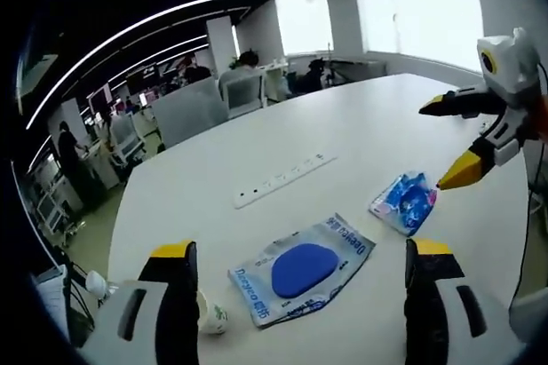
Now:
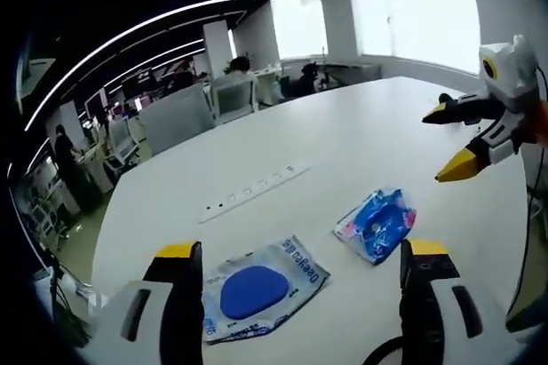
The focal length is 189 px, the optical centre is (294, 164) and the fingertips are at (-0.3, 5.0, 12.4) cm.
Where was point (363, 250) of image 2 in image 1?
[399, 224]
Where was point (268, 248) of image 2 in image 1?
[314, 227]
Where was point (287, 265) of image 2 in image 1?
[334, 240]
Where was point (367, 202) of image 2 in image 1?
[394, 185]
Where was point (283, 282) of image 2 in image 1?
[333, 256]
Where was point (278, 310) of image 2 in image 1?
[331, 283]
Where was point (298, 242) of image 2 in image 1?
[342, 219]
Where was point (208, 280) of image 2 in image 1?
[256, 262]
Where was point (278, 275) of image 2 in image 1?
[327, 250]
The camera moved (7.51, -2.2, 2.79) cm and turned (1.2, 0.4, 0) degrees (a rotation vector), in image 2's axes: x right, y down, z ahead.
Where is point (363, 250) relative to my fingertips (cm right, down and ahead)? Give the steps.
Same point in image 1: (399, 224)
Lens distortion: too large to triangulate
Depth ≈ 25.5 cm
Right of the camera ≈ 10.6 cm
Down from the camera ≈ 13.4 cm
From the fingertips = (right, down, depth) − fingertips = (10.6, 13.4, 25.5) − (-0.3, 5.0, 12.4) = (10.9, 8.4, 13.1) cm
Is that point where the fingertips would close? no
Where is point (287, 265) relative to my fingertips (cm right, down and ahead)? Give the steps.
Same point in image 1: (334, 240)
Lens distortion: too large to triangulate
Depth ≈ 25.9 cm
Right of the camera ≈ -1.1 cm
Down from the camera ≈ 15.5 cm
From the fingertips = (right, down, depth) − fingertips = (-1.1, 15.5, 25.9) − (-0.3, 5.0, 12.4) = (-0.8, 10.5, 13.5) cm
Is that point where the fingertips would close? no
